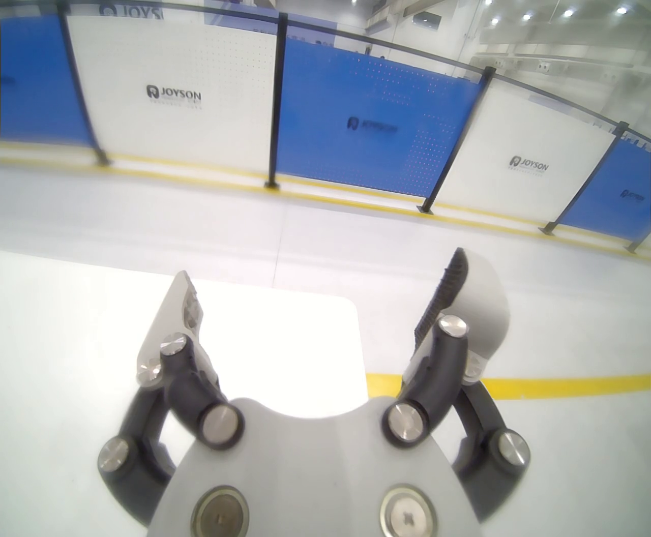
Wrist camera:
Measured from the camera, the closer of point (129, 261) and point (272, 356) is point (272, 356).
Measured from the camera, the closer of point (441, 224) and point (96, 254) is point (96, 254).
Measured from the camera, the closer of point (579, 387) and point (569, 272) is point (579, 387).
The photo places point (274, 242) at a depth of 1.6 meters.
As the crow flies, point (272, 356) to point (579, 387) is 1.6 meters.
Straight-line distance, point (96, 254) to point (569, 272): 3.3 meters.
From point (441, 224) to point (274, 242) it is 1.4 meters.
